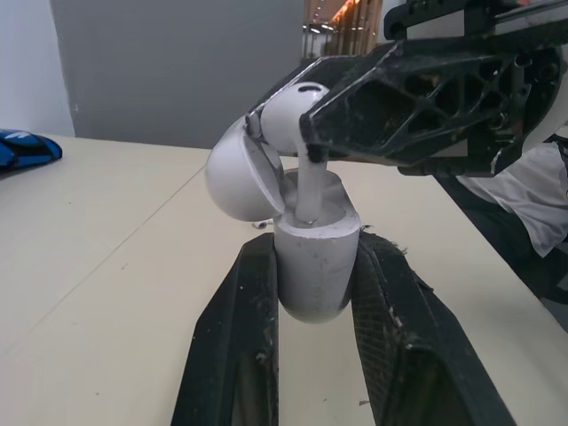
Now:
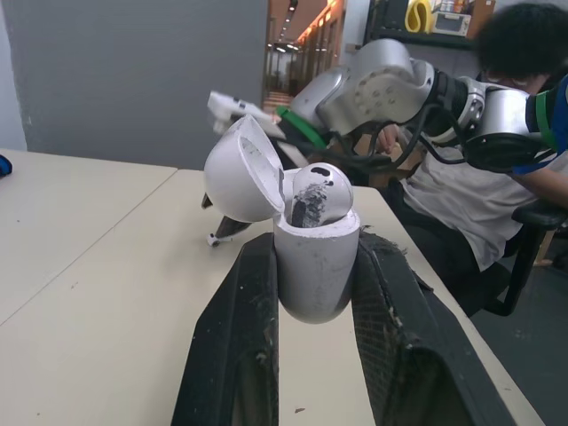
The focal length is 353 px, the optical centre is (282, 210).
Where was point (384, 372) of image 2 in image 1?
on the gripper
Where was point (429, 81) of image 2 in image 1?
moved
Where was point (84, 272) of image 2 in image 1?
[132, 253]
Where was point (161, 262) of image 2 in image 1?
[203, 244]
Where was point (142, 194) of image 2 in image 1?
[183, 178]
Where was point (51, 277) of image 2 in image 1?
[101, 257]
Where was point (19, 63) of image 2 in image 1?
[66, 52]
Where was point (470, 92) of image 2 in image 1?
moved
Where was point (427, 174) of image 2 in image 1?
hidden
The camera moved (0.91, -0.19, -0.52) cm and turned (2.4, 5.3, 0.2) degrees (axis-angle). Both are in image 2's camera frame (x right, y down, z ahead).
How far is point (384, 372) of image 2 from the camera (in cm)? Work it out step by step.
Same point in image 1: it moves with the camera, so can't triangulate
Depth by eye ≈ 6.5 cm
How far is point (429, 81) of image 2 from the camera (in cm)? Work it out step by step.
Same point in image 1: it moved, so can't triangulate
Depth by eye ≈ 30.2 cm
